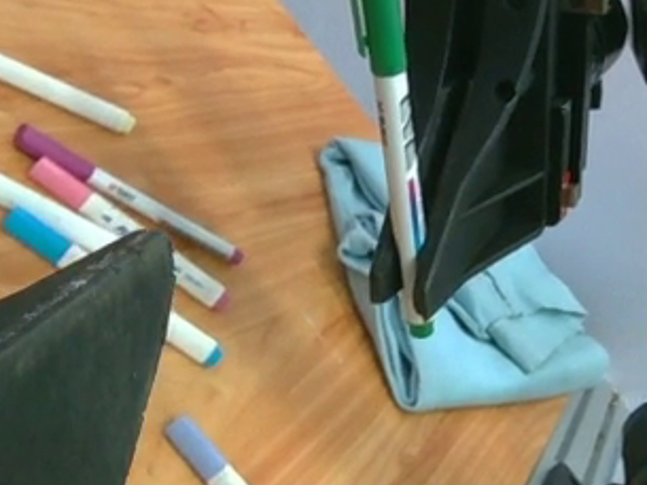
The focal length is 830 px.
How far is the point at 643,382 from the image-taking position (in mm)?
800

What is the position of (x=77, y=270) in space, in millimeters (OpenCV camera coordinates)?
(-35, 4, 126)

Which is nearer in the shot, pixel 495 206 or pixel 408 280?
pixel 408 280

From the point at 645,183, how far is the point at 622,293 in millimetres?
112

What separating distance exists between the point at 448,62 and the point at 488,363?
0.34 m

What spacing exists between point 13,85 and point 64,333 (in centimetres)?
38.3

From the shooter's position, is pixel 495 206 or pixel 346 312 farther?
pixel 346 312

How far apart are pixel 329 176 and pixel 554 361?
231 millimetres

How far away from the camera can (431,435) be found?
0.54 metres

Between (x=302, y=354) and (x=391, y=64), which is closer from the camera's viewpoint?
(x=391, y=64)

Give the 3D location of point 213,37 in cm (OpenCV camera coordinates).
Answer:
(-8.7, -16.5, 66.4)

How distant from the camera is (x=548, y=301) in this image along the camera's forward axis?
707mm

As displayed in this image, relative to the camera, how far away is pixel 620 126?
76.5 centimetres

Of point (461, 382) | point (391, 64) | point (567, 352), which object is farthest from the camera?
point (567, 352)

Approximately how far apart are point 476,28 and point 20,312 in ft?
0.73

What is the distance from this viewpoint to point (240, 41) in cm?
69.4

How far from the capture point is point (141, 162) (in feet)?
1.64

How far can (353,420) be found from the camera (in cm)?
49.3

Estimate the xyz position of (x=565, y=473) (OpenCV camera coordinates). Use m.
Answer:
(0.180, 0.171, 0.616)

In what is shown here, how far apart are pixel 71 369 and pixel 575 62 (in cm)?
24.0

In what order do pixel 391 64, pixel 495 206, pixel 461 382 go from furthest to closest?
pixel 461 382, pixel 495 206, pixel 391 64

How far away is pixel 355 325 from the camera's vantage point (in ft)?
1.83

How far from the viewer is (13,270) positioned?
0.39m
